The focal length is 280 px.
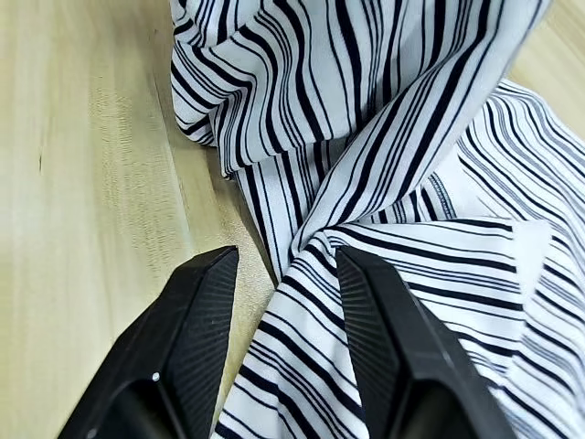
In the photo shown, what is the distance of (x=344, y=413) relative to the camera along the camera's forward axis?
0.11 m

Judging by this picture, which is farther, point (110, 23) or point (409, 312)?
point (110, 23)

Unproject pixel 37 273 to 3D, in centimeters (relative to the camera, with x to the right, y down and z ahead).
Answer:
(-11.5, 1.7, 12.5)

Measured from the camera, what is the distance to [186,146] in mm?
164

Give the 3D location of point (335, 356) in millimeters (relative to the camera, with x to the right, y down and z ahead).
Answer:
(18, 52, 120)

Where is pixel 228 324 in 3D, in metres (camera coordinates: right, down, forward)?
(-0.021, 0.030, 0.093)

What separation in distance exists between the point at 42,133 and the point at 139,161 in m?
0.06

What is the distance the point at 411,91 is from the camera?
9.8 centimetres

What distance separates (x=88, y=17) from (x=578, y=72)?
0.43 m

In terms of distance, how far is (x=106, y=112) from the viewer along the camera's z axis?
6.50 inches

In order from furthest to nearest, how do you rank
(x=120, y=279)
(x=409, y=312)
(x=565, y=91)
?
1. (x=565, y=91)
2. (x=120, y=279)
3. (x=409, y=312)

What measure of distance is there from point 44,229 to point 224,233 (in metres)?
0.09

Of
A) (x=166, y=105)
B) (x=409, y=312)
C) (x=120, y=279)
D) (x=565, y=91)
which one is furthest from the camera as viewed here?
(x=565, y=91)

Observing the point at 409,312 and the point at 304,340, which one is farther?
the point at 304,340

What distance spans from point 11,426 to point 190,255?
0.304 ft

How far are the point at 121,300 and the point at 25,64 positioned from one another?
17.0 cm

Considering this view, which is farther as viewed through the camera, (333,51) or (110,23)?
(110,23)

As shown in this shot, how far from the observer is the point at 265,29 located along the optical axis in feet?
0.35

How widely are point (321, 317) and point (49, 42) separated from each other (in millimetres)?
245

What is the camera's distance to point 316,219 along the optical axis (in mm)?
133

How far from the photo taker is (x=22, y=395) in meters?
0.11

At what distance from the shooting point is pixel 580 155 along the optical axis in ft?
0.66

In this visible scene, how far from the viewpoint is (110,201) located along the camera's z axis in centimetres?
14.4
